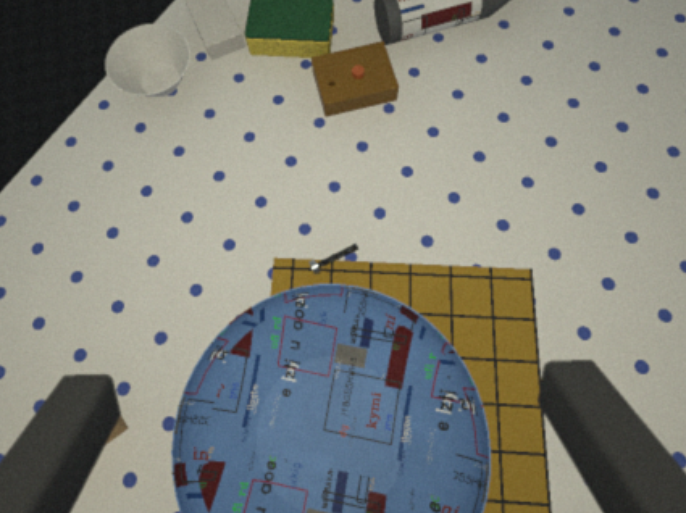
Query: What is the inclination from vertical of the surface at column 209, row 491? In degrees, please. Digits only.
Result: 43
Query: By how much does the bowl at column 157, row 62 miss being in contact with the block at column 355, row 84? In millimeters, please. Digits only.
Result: 133
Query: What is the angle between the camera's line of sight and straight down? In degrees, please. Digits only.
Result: 15
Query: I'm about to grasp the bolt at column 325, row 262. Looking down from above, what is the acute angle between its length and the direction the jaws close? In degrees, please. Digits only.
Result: 25
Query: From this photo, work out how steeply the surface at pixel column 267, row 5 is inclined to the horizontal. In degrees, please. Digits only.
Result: 0
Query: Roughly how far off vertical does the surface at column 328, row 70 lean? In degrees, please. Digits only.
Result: 90
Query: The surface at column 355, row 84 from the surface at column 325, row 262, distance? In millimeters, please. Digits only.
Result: 200
